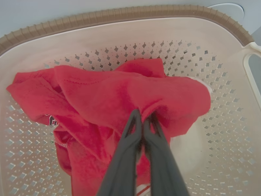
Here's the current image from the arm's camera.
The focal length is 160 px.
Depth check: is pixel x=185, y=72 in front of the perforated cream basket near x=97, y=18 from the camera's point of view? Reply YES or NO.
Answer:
NO
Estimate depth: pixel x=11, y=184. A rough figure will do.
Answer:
about 19 cm
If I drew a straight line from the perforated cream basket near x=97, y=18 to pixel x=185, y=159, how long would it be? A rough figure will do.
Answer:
about 24 cm
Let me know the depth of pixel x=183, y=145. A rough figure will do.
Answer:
about 26 cm
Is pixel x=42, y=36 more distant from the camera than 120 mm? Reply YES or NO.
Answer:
YES
